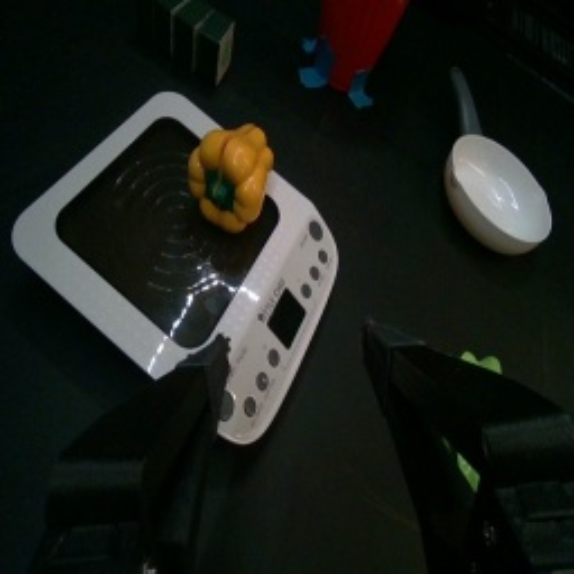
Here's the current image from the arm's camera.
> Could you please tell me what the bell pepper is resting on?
The white-framed cooktop
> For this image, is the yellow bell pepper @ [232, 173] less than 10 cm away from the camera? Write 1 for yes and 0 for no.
0
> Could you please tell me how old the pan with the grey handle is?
I'm sorry, but I can't tell the pan's age from a photo.
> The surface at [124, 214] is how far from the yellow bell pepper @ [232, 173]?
about 7.8 cm
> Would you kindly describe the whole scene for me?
A yellow bell pepper sits on a white-framed cooktop with buttons and a small display, all on a dark surface. A white pan lies to the right, with a red object with blue feet and some dark green blocks near the top. Two black gripper fingers reach in from the bottom, and a bright green object is partly hidden behind the right one.
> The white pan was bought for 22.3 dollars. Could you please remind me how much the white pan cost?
The white pan cost 22.3 dollars.
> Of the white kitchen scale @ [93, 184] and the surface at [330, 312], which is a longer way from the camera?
the surface at [330, 312]
